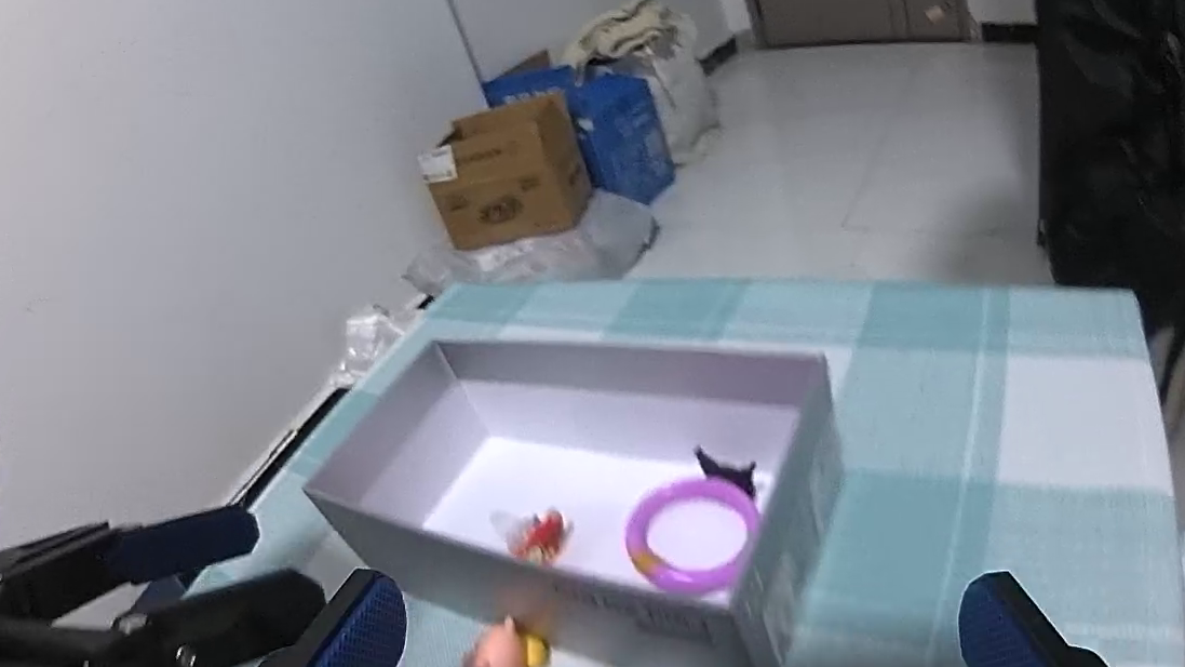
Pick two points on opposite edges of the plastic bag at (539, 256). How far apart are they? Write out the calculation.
Physical span ≈ 46.7 cm
Edges: (428, 296), (654, 217)
Apparent span = √((654 − 428)² + (296 − 217)²) = 239 px
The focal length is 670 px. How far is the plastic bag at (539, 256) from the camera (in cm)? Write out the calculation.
Distance = focal length × physical span ÷ apparent span = 670 × 46.7 ÷ 239 = 130.9 cm
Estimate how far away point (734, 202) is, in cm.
140.2
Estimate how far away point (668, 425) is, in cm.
26.2
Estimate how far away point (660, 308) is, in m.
0.38
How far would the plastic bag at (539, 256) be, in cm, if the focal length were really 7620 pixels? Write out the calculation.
Distance = focal length × physical span ÷ apparent span = 7620 × 46.7 ÷ 239 = 1488.9 cm
